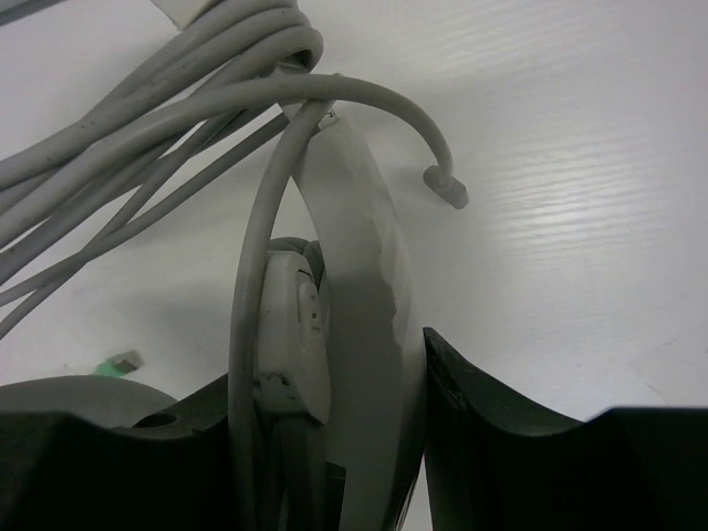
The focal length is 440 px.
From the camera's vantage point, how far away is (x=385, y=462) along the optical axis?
0.312 ft

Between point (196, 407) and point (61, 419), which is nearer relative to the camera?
point (61, 419)

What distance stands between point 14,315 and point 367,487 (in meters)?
0.31

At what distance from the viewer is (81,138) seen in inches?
3.17

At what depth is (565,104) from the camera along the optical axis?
0.20 metres

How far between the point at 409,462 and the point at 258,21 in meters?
0.10

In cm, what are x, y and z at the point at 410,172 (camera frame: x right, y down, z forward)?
(2.6, -4.9, 22.1)

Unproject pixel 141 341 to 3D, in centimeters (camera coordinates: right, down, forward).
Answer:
(-14.2, 4.7, 28.2)

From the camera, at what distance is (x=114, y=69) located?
0.815ft

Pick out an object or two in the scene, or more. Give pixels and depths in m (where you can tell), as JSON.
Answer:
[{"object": "white headband", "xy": [360, 266], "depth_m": 0.092}, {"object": "grey cable", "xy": [249, 277]}]

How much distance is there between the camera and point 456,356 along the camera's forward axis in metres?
0.11

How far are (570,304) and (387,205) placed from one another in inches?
6.28

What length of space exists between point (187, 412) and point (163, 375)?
234mm

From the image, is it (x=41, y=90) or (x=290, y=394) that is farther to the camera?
(x=41, y=90)

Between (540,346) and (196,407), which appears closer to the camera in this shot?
(196,407)

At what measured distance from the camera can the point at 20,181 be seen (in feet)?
0.27

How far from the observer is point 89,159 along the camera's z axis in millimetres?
81

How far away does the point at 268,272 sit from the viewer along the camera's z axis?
8.5 cm
